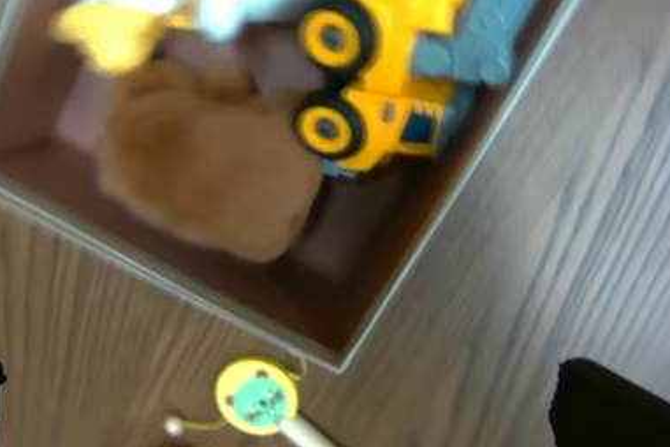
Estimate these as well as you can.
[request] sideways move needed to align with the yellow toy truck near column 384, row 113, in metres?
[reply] Something like 0.044 metres to the right.
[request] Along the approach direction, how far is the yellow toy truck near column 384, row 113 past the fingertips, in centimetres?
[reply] That'd be 15.3 centimetres.
